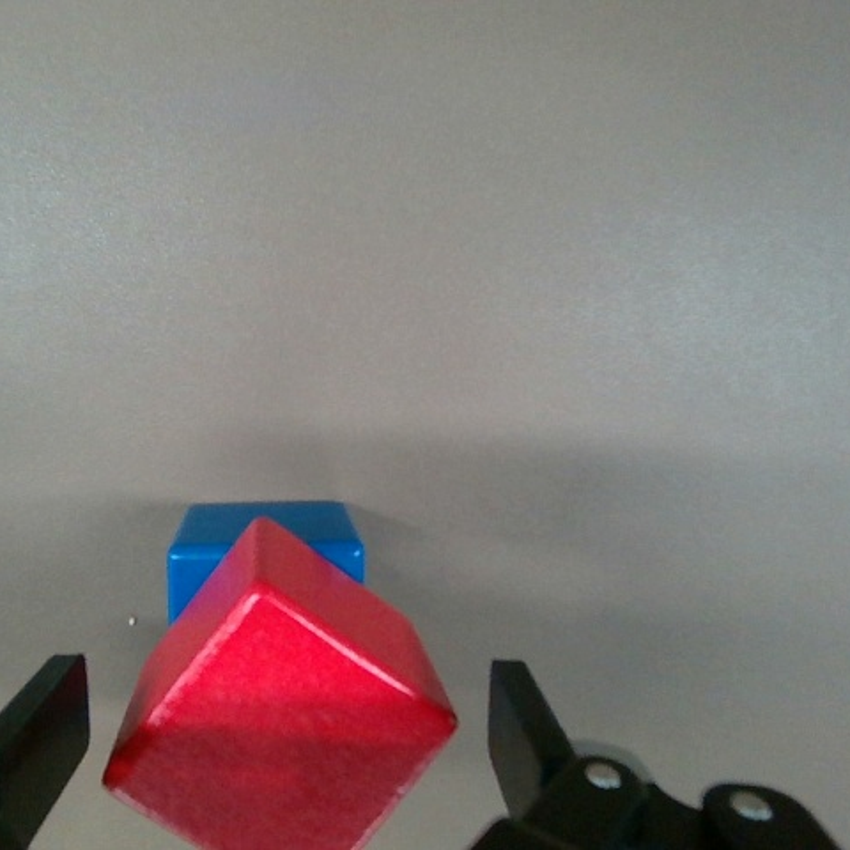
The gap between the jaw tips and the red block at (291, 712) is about 1.6 inches.
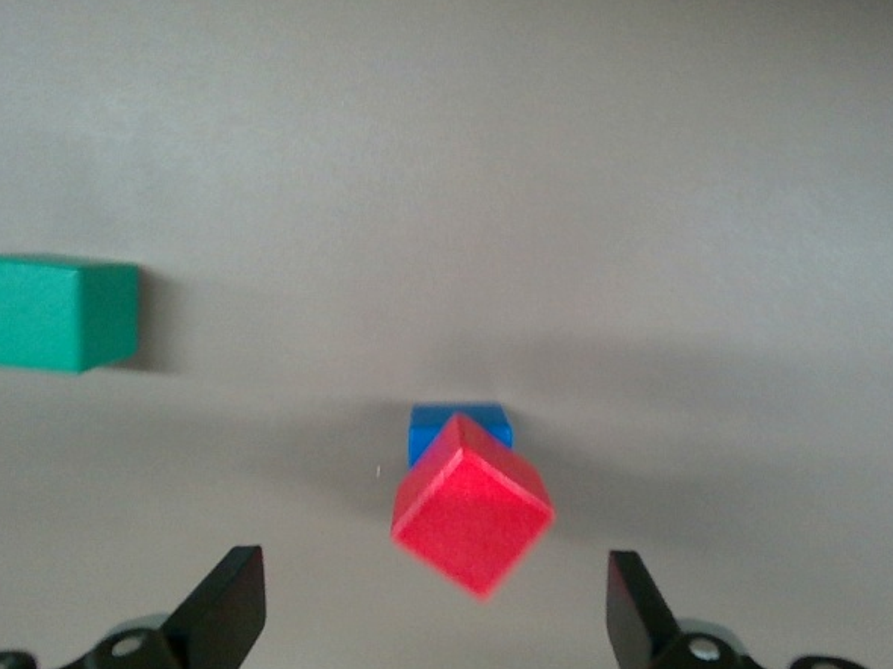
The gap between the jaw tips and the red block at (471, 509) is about 2.8 inches.
